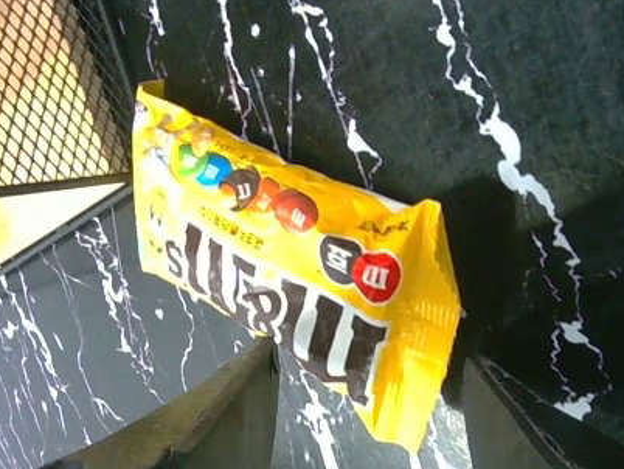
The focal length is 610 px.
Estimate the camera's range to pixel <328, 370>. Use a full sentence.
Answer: Along the camera's viewing axis, pixel <328, 370> is 14.9 centimetres out.
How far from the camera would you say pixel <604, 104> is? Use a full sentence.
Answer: In camera coordinates, pixel <604, 104> has a depth of 11.5 centimetres.
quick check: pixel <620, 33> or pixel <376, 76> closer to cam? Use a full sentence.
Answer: Between pixel <620, 33> and pixel <376, 76>, the one that comes first in depth is pixel <620, 33>.
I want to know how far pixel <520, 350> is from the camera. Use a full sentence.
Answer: Pixel <520, 350> lies at roughly 13.7 centimetres from the camera.
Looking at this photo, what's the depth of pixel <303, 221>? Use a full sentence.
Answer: In camera coordinates, pixel <303, 221> has a depth of 14.7 centimetres.
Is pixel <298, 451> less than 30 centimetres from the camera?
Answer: Yes
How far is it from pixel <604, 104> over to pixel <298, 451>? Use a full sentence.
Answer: Pixel <298, 451> lies at a distance from pixel <604, 104> of about 14.5 centimetres.
